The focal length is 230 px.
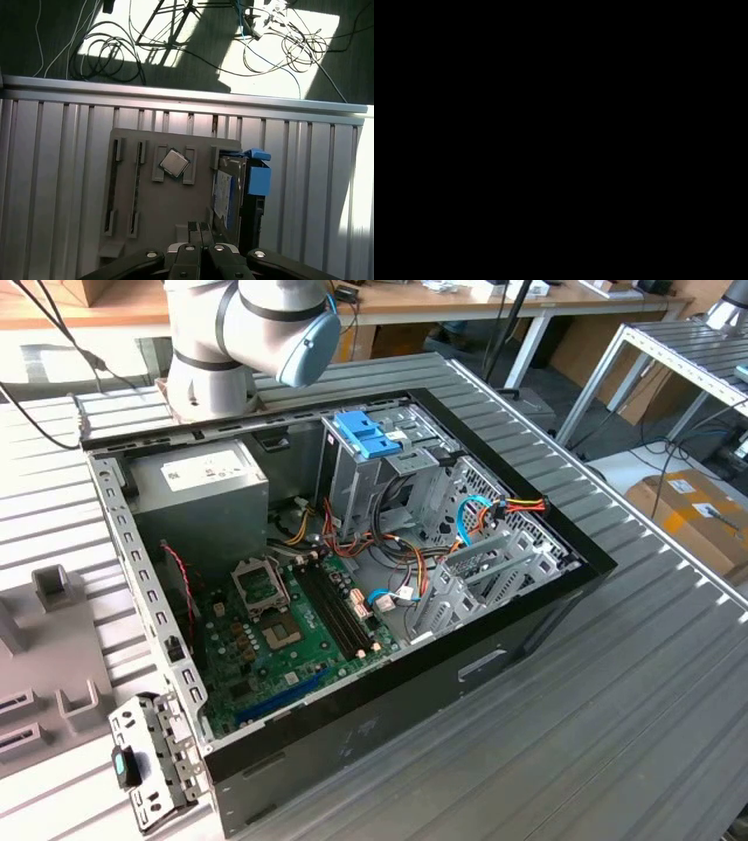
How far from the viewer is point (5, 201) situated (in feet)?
1.168

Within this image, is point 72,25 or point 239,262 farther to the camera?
point 72,25

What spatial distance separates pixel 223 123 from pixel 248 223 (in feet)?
0.635

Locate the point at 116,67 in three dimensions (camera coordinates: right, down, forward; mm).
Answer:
(-372, -398, 1215)

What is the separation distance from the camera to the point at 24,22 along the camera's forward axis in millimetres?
1209

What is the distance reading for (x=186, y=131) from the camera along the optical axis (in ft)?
1.228

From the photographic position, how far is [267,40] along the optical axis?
1251 millimetres

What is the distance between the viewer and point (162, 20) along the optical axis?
4.037 ft

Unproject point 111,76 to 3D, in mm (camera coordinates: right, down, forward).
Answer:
(-396, -353, 1211)

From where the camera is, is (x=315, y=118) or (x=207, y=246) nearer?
(x=207, y=246)

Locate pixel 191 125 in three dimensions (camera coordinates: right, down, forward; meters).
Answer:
(0.008, -0.028, 0.379)

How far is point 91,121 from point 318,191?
389mm

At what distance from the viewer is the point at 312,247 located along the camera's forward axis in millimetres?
378

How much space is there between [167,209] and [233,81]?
1.022 metres

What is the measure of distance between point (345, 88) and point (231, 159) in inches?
51.76

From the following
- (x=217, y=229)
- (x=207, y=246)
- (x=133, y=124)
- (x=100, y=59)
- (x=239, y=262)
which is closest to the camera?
(x=239, y=262)

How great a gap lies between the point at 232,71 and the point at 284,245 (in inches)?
40.62

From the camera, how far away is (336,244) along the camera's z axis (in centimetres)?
38.0

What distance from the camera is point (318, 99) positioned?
1255 millimetres

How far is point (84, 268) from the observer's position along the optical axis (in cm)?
36.0

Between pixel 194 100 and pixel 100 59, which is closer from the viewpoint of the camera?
pixel 194 100

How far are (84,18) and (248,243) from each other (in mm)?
1395

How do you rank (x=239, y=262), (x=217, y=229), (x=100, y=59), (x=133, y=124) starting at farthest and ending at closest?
(x=100, y=59)
(x=133, y=124)
(x=217, y=229)
(x=239, y=262)
